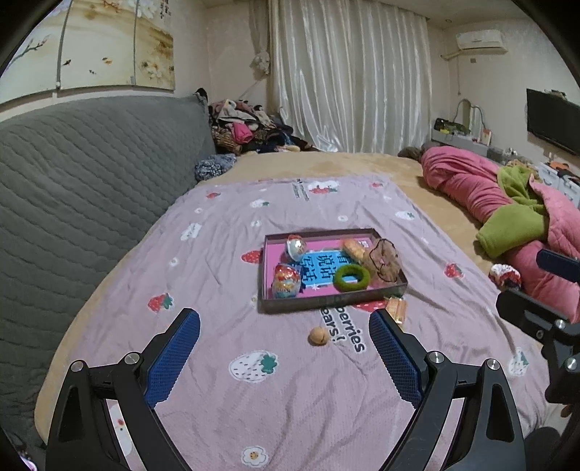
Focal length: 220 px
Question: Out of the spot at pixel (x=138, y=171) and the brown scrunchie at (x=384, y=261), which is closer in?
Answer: brown scrunchie at (x=384, y=261)

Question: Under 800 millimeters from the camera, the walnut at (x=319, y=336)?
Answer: yes

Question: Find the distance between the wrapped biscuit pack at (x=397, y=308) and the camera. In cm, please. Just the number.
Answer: 37.1

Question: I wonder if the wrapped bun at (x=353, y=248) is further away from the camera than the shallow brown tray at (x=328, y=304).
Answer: yes

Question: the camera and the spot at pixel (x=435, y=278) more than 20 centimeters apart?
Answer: yes

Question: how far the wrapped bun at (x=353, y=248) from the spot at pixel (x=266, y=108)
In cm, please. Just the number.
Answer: 251.3

